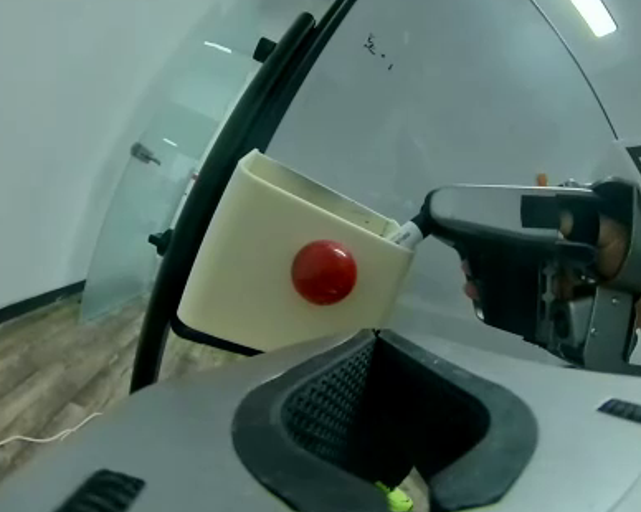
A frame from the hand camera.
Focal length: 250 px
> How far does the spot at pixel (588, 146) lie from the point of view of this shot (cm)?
41 cm
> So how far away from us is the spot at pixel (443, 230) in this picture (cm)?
14 cm
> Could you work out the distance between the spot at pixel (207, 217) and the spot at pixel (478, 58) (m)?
0.45 m
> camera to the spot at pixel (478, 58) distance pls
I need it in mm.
268 mm
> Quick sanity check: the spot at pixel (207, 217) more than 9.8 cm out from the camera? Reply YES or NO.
YES
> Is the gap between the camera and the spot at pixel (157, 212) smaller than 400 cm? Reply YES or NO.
YES
